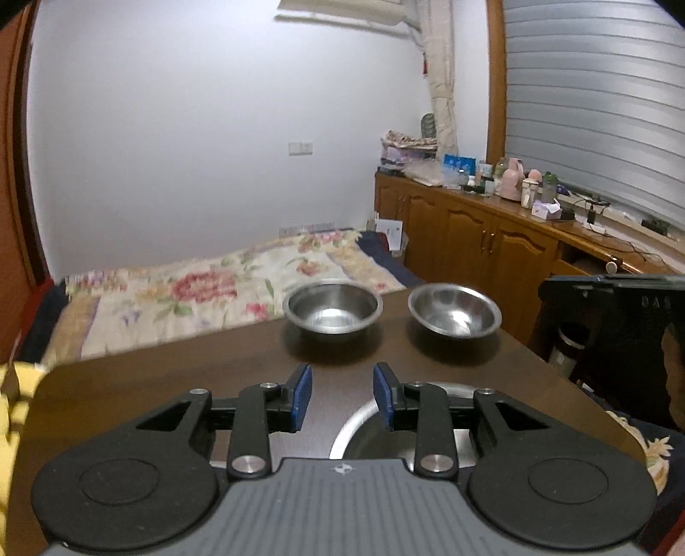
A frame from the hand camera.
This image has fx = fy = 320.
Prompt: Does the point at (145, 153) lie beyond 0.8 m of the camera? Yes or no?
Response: Yes

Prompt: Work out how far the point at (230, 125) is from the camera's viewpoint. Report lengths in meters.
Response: 1.73

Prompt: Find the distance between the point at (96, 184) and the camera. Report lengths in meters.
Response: 1.48

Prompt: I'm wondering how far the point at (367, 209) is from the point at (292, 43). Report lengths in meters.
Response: 1.40

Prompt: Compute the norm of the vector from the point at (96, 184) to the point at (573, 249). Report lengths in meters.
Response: 2.66

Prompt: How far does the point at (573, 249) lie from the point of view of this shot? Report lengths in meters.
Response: 1.10

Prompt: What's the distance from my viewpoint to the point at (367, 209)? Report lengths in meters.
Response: 2.41

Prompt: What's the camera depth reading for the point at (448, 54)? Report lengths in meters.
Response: 1.65

